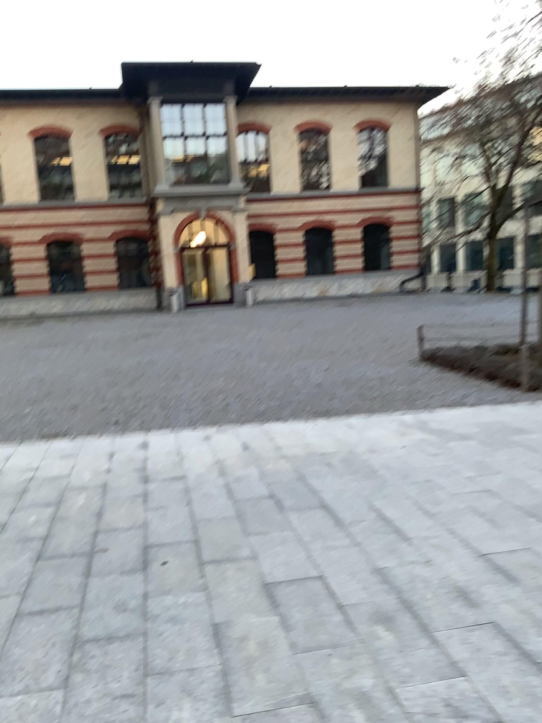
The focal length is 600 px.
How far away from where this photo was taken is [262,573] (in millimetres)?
3080

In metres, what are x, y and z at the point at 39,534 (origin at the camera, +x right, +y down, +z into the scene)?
(-1.42, 1.11, 3.70)

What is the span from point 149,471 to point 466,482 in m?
2.39

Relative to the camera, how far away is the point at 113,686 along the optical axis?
2.26 m

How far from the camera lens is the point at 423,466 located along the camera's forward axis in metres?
4.73

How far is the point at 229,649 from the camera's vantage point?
97.2 inches

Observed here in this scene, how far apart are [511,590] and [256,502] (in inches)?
67.9

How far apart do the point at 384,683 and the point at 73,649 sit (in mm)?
1266

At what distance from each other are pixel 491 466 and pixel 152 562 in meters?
2.75

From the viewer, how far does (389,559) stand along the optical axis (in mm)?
3189

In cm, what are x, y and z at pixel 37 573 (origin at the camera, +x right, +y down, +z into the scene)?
(-124, 116, 319)

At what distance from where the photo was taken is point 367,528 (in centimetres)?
360

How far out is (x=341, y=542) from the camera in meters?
3.41

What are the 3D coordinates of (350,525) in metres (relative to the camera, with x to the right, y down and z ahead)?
(0.49, 1.04, 3.64)

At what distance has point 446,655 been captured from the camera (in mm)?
2385

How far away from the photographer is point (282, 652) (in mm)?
2443
